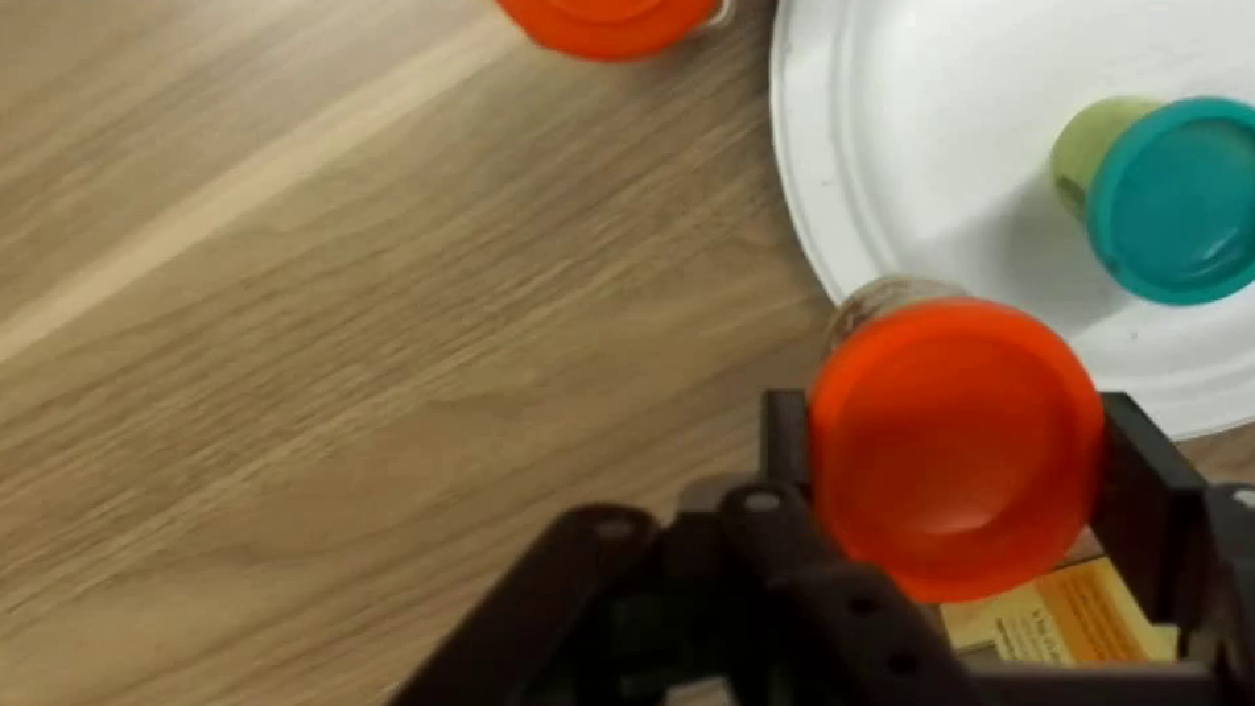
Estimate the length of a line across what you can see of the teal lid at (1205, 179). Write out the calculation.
Real span ≈ 4.9 cm
Endpoints: (1147, 297), (1243, 104)
Span in pixels = √((1243 - 1147)² + (297 - 104)²) = 216 px
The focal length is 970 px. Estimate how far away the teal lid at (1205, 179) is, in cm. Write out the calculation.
Depth = focal length × real span / span in pixels = 970 × 4.9 / 216 = 22.0 cm
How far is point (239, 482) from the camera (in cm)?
30.8
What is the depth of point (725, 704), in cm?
34.9
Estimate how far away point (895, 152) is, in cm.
27.7
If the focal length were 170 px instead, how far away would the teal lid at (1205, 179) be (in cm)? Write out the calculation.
Depth = focal length × real span / span in pixels = 170 × 4.9 / 216 = 3.9 cm
